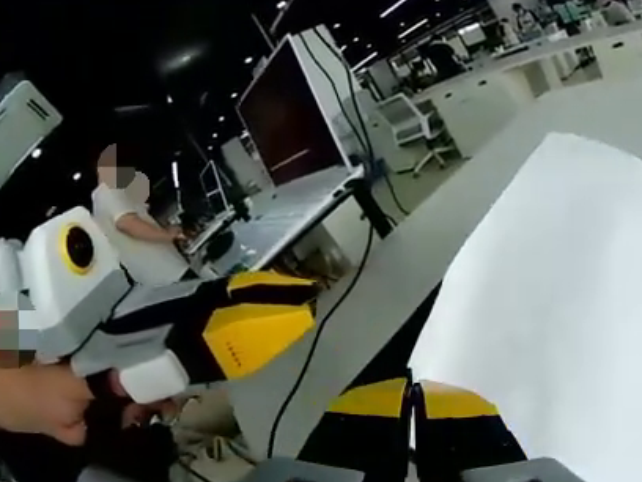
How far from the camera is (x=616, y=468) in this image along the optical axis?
85 millimetres

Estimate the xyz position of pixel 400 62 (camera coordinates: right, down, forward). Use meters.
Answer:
(1.139, -2.897, 4.703)

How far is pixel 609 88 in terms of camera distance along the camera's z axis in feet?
1.721

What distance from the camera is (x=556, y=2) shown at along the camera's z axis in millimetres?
3205

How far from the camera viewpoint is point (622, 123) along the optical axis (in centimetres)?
36.9

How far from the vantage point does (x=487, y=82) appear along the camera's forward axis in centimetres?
207.2

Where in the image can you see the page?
[581,311]

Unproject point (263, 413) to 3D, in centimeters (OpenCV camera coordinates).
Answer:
(-8.0, 20.6, 36.4)

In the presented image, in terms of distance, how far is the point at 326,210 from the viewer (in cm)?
48.6

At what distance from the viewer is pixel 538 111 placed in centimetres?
68.2

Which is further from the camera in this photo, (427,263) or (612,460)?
(427,263)

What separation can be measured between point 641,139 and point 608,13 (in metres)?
3.160

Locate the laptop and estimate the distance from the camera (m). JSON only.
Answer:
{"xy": [290, 114], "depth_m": 0.542}

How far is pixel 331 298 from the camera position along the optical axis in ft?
1.673

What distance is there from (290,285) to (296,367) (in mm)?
275

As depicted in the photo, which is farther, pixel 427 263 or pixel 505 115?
pixel 505 115

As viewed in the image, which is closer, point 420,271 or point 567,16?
point 420,271

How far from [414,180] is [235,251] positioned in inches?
111.90

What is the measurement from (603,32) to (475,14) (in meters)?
3.410
